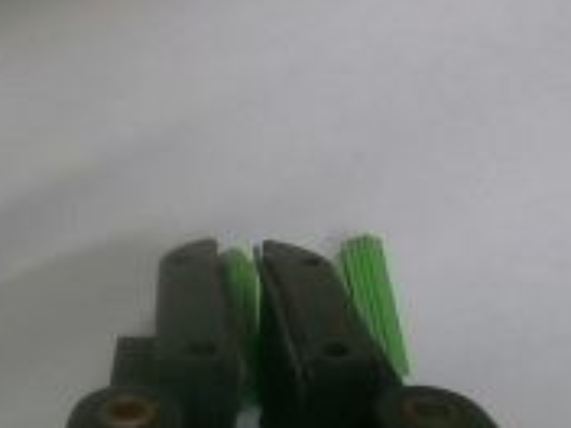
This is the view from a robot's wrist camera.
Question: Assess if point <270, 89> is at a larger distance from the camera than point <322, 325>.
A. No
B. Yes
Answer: B

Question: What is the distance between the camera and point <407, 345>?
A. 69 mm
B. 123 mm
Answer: B

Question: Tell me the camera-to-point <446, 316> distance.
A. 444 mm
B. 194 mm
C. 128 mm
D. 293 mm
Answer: C

